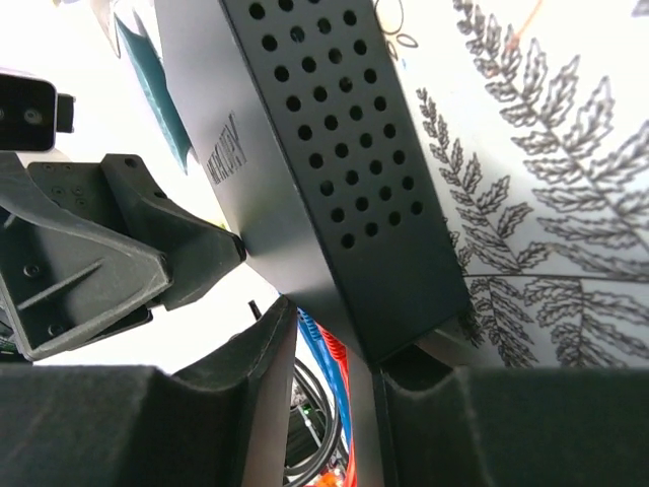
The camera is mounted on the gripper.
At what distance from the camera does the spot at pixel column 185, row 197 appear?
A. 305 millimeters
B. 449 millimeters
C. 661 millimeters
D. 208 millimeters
C.
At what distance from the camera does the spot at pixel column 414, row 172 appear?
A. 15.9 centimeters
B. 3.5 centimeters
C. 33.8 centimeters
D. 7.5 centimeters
D.
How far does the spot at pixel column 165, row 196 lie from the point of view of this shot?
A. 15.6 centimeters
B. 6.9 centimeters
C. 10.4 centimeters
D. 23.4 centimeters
D.
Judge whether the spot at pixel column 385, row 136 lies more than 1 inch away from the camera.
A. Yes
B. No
A.
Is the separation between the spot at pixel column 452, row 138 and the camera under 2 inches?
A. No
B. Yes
A.
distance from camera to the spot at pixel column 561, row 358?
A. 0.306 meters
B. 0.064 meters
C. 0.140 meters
B.
